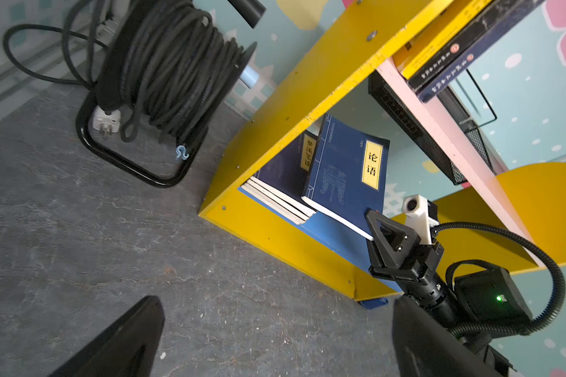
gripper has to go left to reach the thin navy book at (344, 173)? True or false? False.
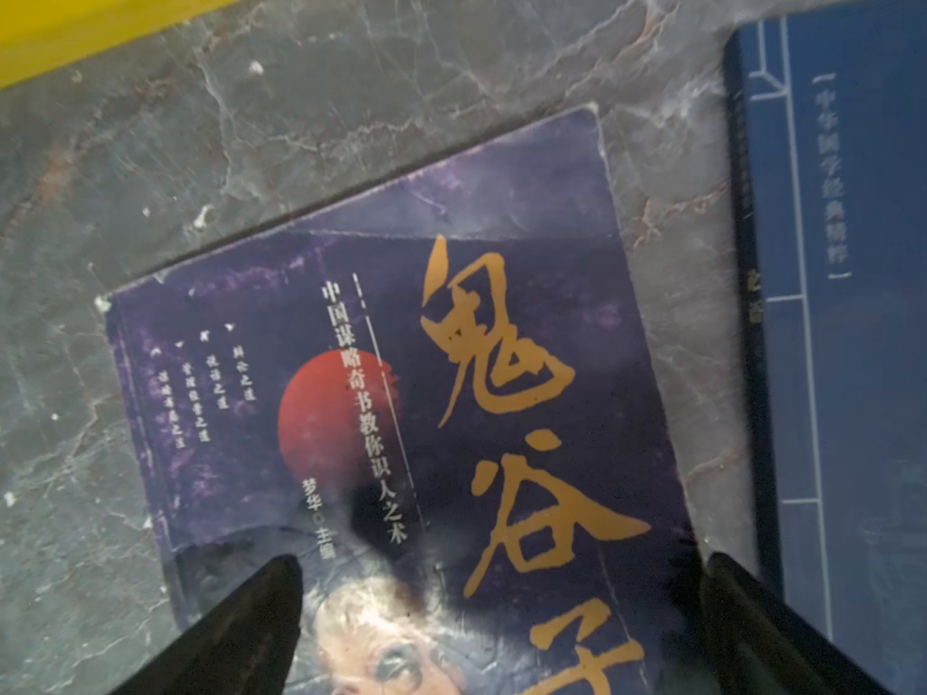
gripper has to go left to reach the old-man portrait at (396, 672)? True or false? True.
